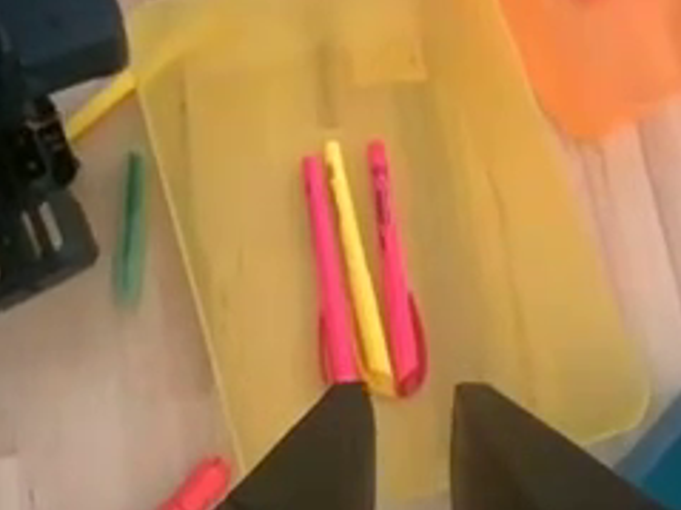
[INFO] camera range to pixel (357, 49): 0.520 meters
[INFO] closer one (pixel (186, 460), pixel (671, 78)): Pixel (186, 460)
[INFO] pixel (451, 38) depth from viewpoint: 0.508 meters
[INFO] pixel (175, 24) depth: 0.460 meters
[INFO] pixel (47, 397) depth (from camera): 0.439 meters
